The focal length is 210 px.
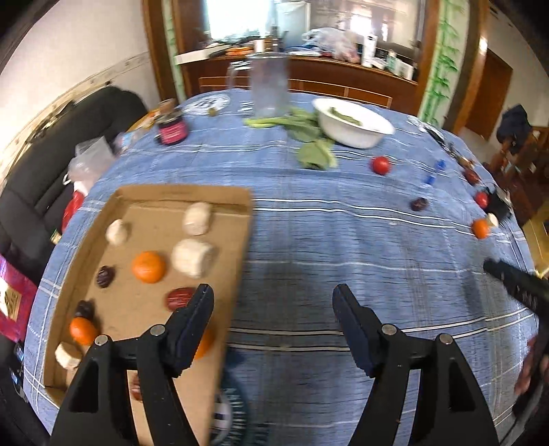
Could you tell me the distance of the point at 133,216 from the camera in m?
0.25

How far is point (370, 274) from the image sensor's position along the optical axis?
19.8 cm

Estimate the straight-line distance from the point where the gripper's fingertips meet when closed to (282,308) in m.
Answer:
0.06

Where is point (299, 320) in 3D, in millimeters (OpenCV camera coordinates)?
(23, 80, 175)

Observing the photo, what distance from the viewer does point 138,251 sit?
214 mm

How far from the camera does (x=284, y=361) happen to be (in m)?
0.15

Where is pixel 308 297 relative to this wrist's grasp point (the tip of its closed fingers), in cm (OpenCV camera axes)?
(3.2, 2.7, 5.7)

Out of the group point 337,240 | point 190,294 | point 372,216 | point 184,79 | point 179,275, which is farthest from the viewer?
point 184,79

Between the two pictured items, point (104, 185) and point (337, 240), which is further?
point (104, 185)

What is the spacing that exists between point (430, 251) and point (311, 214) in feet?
0.54

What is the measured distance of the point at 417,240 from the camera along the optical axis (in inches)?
8.79

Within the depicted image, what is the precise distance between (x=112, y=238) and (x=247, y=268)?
0.584ft

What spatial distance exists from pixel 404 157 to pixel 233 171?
1.022ft

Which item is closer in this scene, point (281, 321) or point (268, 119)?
point (281, 321)

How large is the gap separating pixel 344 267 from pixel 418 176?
23.8 centimetres

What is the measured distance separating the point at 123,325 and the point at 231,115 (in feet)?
1.45

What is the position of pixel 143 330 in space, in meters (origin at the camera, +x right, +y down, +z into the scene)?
(-0.127, 0.097, 0.160)

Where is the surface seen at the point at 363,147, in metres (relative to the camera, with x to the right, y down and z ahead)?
(0.157, -0.147, 0.324)

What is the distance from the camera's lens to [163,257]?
211 millimetres

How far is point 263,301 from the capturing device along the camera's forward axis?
186 mm

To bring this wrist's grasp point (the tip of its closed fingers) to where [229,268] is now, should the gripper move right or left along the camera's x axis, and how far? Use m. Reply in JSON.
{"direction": "left", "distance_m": 0.044}

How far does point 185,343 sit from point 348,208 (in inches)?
9.24

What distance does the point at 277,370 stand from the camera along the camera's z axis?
0.15 meters

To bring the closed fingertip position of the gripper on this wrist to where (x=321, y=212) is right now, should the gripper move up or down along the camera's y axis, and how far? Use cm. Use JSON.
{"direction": "up", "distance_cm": 5.7}

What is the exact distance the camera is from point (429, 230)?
23.2cm

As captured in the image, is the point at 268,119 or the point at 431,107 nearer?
the point at 268,119

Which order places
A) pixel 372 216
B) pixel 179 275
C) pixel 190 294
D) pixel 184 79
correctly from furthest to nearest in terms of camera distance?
pixel 184 79 → pixel 372 216 → pixel 179 275 → pixel 190 294
